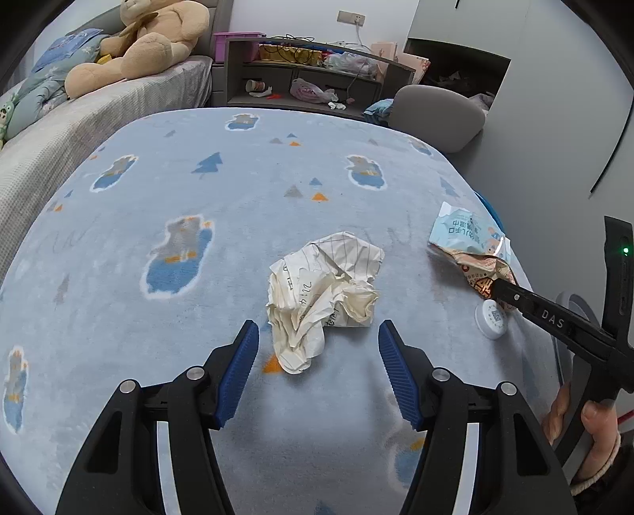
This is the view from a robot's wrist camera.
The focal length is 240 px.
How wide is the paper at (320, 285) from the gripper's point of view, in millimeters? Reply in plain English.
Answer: The width across the paper at (320, 285) works out to 55 mm.
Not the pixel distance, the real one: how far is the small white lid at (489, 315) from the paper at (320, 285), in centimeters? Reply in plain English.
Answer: The vector from the small white lid at (489, 315) to the paper at (320, 285) has a length of 16.3 cm.
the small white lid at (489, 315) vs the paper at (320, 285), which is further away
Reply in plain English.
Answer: Measured from the camera, the farther of the small white lid at (489, 315) and the paper at (320, 285) is the small white lid.
